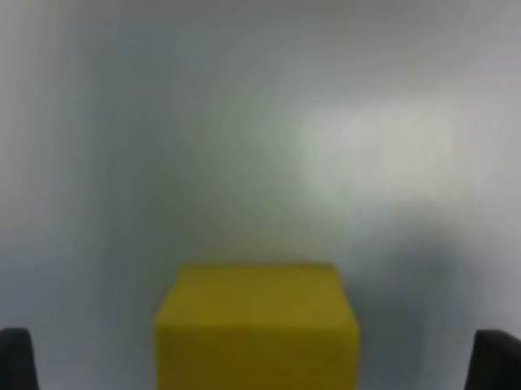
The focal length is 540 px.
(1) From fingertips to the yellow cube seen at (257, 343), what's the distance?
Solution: about 0.3 in
